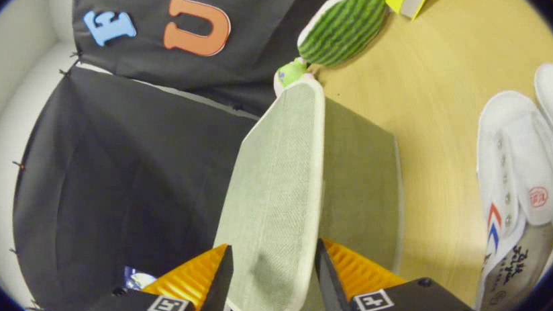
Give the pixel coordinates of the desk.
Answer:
(449, 64)

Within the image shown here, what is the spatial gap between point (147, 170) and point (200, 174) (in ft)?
0.858

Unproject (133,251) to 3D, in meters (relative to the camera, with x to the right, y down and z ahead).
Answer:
(-0.668, 0.516, 0.784)

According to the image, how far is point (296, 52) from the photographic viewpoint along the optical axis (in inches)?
31.20

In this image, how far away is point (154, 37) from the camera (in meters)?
0.793

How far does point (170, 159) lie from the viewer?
37.54 inches

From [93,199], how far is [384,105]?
119.2cm

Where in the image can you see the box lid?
(277, 206)

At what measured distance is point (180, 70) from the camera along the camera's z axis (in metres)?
0.973

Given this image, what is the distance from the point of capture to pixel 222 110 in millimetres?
1087

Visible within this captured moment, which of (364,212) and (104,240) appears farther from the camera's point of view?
(104,240)

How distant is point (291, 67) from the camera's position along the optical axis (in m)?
0.606

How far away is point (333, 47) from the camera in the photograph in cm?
43.9

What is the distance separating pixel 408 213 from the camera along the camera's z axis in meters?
0.222

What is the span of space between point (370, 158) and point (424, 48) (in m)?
0.253

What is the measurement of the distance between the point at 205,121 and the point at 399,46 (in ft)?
3.053

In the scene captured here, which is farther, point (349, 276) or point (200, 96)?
point (200, 96)

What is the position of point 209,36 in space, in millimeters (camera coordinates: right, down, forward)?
(-276, -579, 774)

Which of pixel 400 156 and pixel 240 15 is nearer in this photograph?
pixel 400 156
